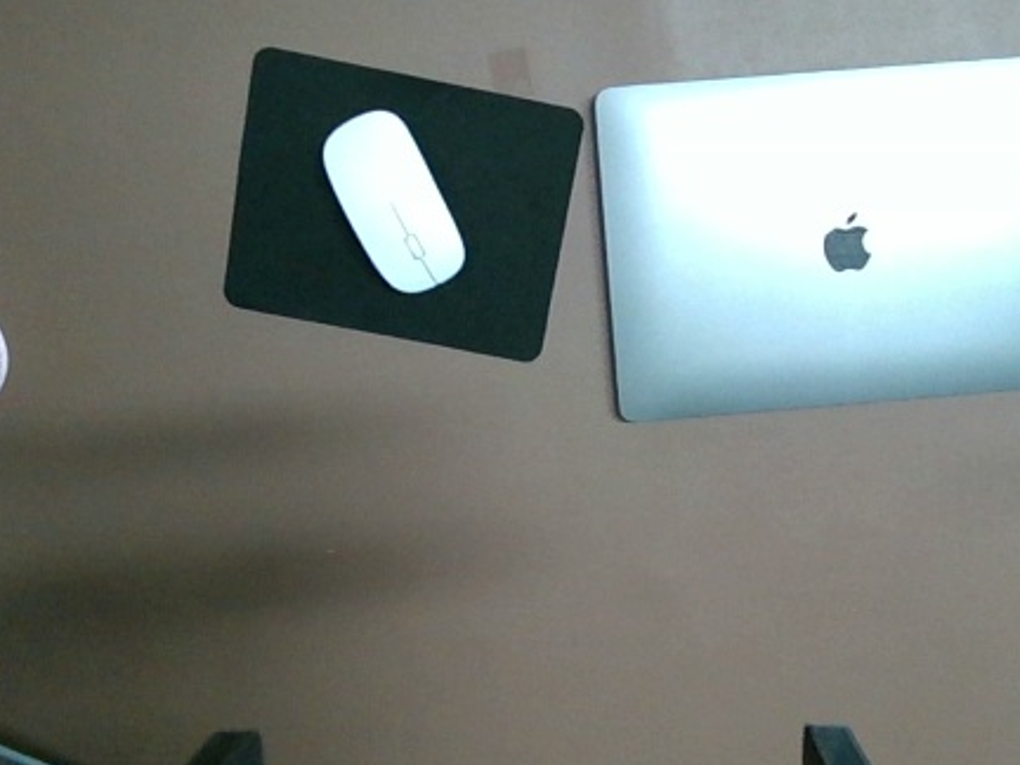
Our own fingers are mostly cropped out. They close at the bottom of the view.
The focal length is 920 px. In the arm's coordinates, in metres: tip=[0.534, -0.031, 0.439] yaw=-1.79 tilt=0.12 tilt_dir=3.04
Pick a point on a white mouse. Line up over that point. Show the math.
White mouse: at (386, 190)
Going straight down, the gripper lands at: (569, 361)
Gap right in the image ≈ -0.108 m
Gap up in the image ≈ 0.111 m
Image right, in the arm's axes = (cos(yaw), sin(yaw)) = (cos(-1.79), sin(-1.79)) = (-0.217, -0.976)
Image up, in the arm's axes = (-sin(yaw), cos(yaw)) = (0.976, -0.217)
Move = gap right × image right + gap up × image up = -0.108 × (-0.217, -0.976) + 0.111 × (0.976, -0.217) = (0.132, 0.081) m
New position = tip + move = (0.534, -0.031) + (0.132, 0.081) = (0.666, 0.050) m
Length of the move = √(0.132² + 0.081²) = 0.155 m
Lined up before the move (within 0.02 m)? 0.155 ≥ 0.02, so no
